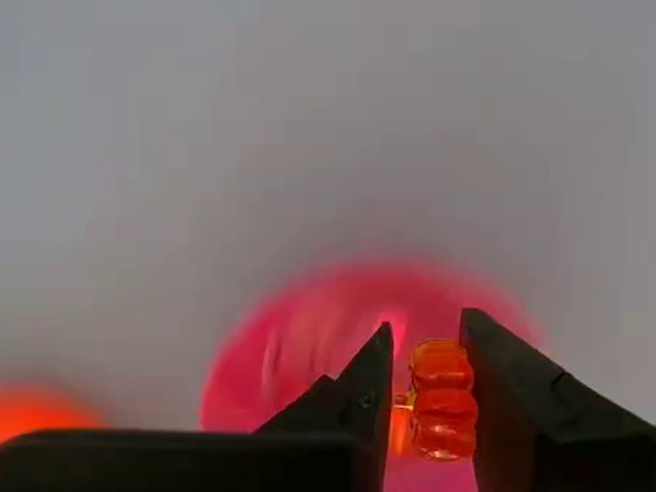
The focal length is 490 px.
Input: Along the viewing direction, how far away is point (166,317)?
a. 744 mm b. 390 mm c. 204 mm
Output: c
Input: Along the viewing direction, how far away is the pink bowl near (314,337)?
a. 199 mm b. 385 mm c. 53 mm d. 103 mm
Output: a
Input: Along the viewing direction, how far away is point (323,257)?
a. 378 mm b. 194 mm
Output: b
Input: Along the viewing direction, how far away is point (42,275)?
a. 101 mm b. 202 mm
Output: b
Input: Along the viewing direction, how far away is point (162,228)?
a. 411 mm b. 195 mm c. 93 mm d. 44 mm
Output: b
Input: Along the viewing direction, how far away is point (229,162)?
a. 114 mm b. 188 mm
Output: b
